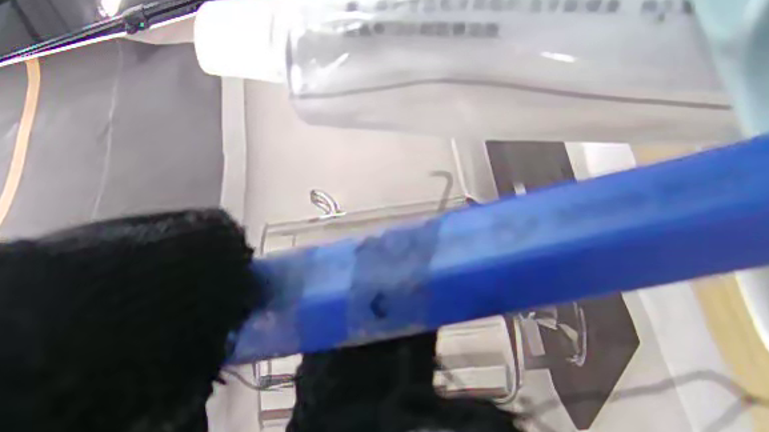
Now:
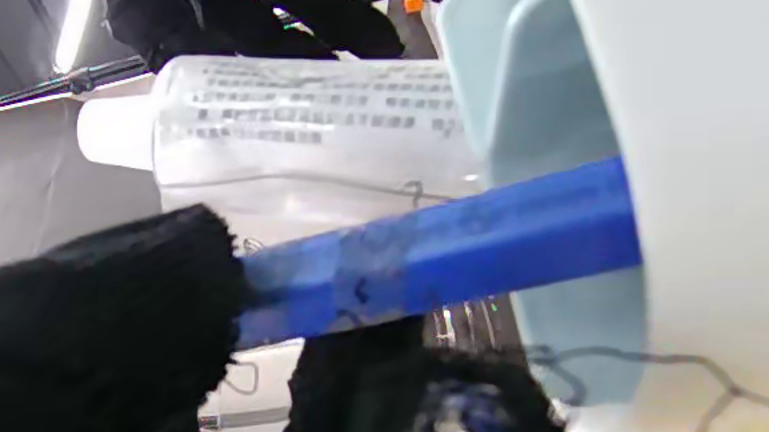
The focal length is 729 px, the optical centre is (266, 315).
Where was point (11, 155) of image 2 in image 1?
[67, 99]
